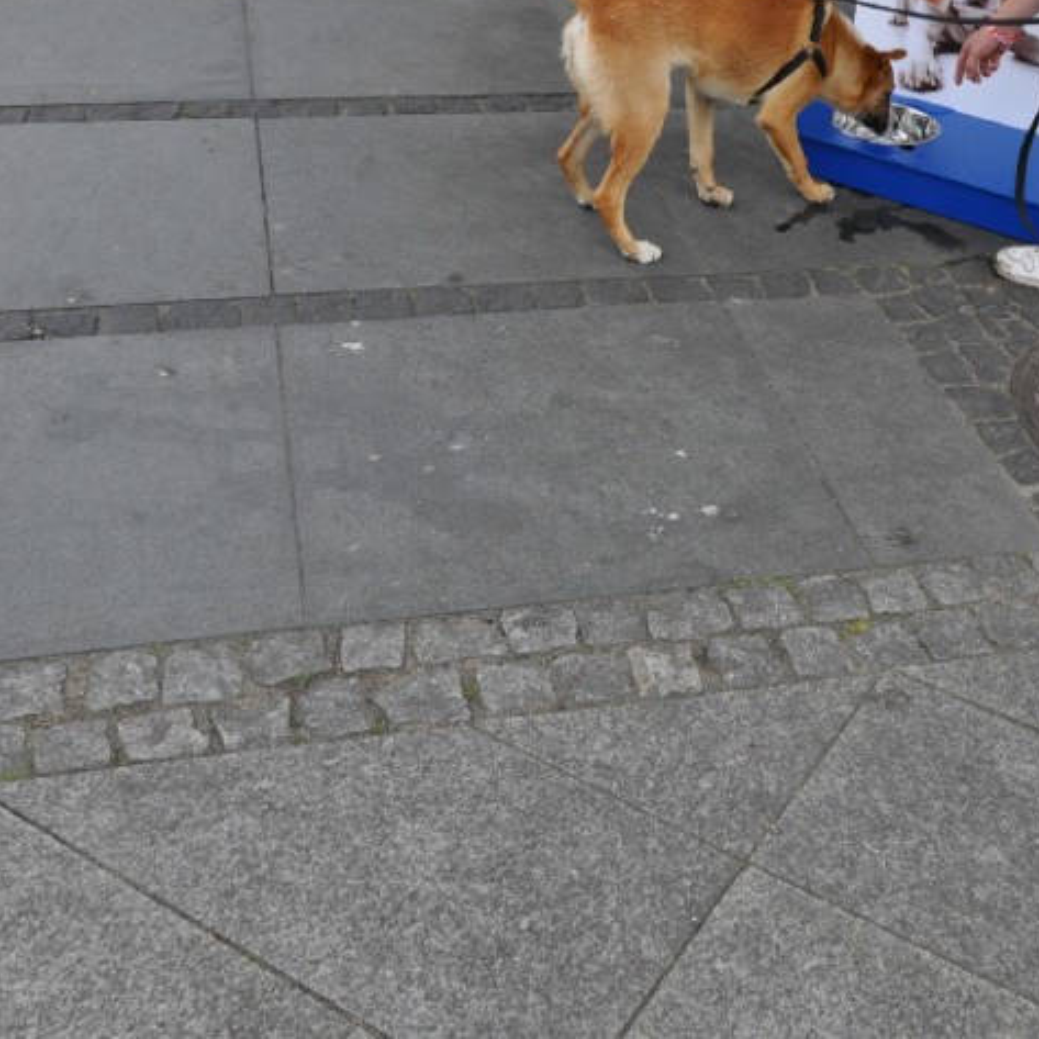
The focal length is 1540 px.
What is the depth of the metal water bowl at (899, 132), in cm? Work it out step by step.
Endpoints: (832, 115), (940, 132)
True size ≈ 38.9 cm
Size in the image = √((940 - 832)² + (132 - 115)²) = 109 px
Depth = focal length · true size / size in the image = 1540 · 38.9 / 109 = 549.6 cm
